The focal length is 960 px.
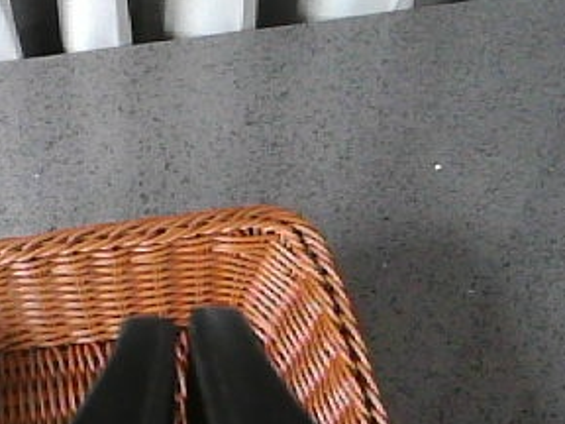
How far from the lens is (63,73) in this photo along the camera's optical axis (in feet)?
2.187

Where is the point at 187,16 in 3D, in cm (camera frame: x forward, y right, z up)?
(69.6, -7.0, 14.3)

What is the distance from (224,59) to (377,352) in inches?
9.81

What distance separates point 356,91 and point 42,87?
22.0 centimetres

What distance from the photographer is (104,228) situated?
0.506 meters

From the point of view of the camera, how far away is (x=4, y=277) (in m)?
0.497

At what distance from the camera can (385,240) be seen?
601 millimetres

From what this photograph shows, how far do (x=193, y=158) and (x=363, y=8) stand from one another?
0.643 ft

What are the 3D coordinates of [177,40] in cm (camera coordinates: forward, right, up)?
(70.0, -7.7, 12.7)

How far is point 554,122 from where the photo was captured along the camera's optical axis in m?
0.670

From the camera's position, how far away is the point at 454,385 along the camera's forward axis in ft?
1.787

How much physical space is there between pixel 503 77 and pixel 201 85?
0.215m

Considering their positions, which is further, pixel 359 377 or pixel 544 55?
pixel 544 55

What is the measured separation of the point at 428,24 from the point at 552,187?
0.163 metres

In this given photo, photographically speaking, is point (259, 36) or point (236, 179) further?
point (259, 36)

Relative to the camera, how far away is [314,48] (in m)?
0.699

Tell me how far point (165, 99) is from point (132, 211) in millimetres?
99

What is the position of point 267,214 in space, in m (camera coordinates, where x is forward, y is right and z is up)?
(0.519, -0.008, -0.002)

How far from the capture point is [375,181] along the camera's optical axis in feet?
2.061

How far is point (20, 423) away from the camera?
49.8 centimetres

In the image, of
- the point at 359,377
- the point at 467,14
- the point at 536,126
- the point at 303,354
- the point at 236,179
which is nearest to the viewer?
the point at 359,377

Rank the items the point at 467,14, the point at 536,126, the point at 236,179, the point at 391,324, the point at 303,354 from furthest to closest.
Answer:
the point at 467,14 → the point at 536,126 → the point at 236,179 → the point at 391,324 → the point at 303,354

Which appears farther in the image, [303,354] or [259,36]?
[259,36]
